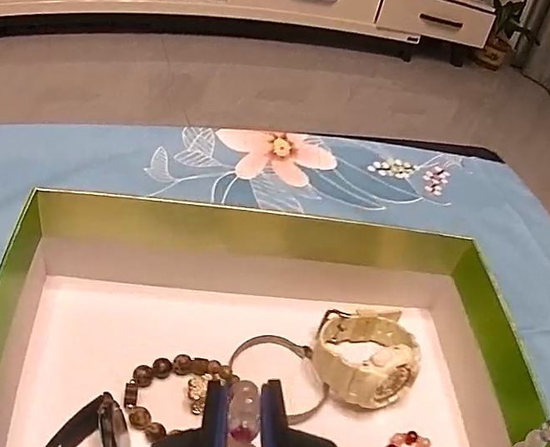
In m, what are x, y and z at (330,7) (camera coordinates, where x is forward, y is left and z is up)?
(1.809, -0.218, 0.819)

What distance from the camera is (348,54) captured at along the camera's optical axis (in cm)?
198.7

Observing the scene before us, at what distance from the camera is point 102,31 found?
1.67 m

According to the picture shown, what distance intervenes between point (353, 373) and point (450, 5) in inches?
81.41

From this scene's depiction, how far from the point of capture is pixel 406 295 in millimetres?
345

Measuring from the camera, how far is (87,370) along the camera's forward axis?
10.33 inches

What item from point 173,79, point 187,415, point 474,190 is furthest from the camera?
point 173,79

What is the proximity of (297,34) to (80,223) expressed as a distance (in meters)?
1.80

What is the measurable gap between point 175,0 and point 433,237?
1.59 metres

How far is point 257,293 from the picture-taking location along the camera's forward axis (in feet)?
1.08

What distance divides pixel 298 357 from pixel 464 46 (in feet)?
7.50

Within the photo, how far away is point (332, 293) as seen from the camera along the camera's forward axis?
1.103 ft

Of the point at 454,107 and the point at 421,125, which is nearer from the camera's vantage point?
the point at 421,125

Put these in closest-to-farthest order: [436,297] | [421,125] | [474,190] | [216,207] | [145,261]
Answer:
[216,207], [145,261], [436,297], [474,190], [421,125]

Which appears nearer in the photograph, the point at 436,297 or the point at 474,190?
the point at 436,297

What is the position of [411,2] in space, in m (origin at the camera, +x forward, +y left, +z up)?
(1.875, -0.559, 0.898)

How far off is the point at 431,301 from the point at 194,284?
0.17m

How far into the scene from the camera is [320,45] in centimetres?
198.2

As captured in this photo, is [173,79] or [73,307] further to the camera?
[173,79]

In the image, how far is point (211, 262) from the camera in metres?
0.31

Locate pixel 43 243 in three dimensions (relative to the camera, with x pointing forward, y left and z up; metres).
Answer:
(0.284, 0.138, -0.010)

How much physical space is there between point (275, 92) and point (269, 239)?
1.35 metres

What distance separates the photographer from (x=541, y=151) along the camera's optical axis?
1.81 metres
